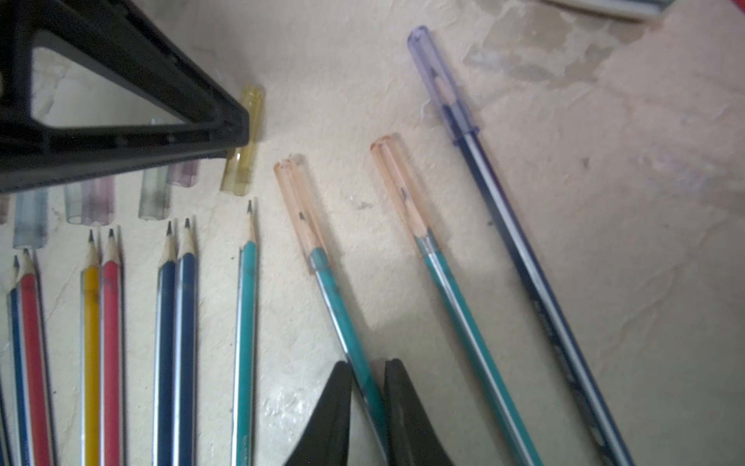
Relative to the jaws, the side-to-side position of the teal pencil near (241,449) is 5 cm to the left.
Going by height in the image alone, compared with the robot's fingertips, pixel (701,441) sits lower.
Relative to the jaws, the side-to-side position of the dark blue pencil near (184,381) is 8 cm to the left.
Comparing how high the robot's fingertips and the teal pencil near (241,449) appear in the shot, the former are higher.
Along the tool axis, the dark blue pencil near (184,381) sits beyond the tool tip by 1 cm.
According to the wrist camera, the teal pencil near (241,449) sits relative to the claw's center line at 3 cm down.
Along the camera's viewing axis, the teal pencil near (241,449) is 10 cm out.
